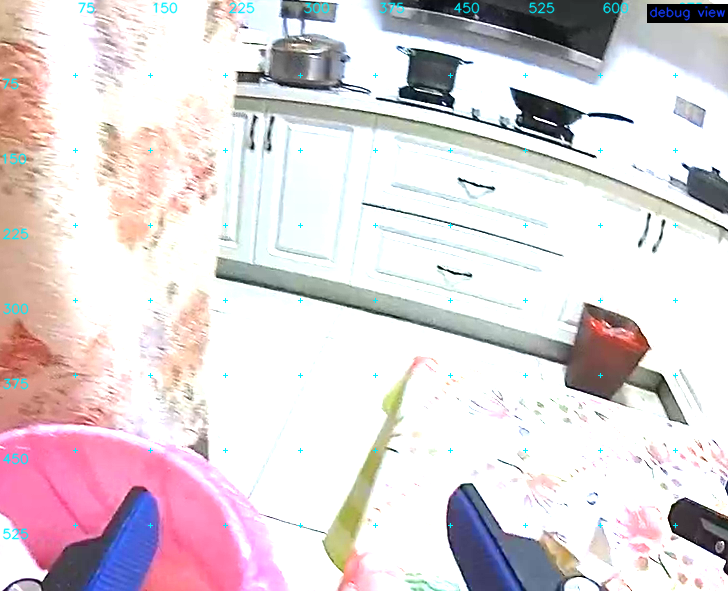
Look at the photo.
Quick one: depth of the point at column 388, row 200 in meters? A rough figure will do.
1.7 metres
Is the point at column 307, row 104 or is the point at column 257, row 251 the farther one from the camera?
The point at column 257, row 251
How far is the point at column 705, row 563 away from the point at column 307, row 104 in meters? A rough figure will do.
1.6 metres
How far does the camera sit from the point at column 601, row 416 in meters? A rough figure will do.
0.5 metres
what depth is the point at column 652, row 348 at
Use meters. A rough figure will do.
1.7 metres
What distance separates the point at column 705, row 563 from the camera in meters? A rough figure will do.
0.3 metres
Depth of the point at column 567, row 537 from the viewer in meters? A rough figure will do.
0.3 metres
